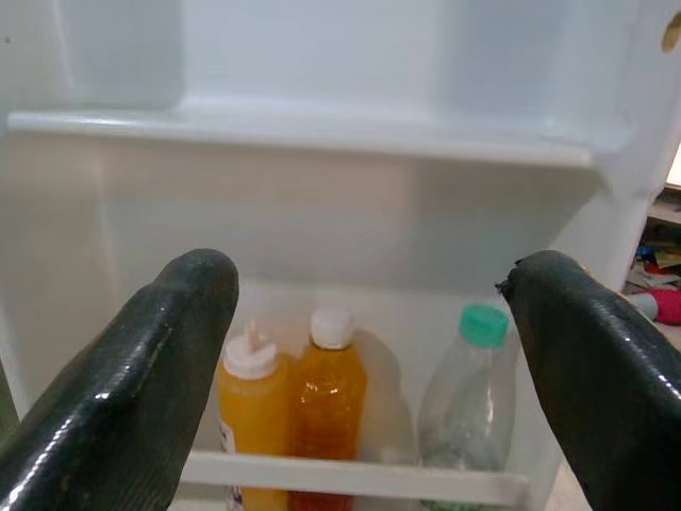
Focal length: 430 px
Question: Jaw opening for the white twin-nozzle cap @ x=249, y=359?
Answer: 3.4 centimetres

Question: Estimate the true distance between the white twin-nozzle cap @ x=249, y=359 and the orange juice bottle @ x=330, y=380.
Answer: 5.6 centimetres

